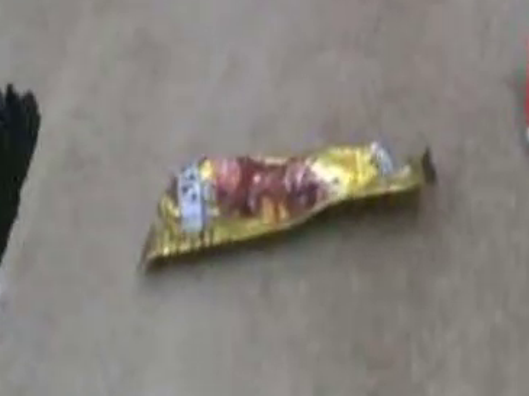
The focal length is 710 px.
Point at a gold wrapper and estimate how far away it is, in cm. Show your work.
Location: (280, 190)
Opposite edges: (155, 217), (428, 151)
Size in pixels = √((428 − 155)² + (217 − 151)²) = 281 px
True size ≈ 19.7 cm
Depth = focal length × true size / size in pixels = 710 × 19.7 / 281 = 49.8 cm
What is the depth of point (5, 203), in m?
0.109
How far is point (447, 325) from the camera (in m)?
0.420
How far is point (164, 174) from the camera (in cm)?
54.1
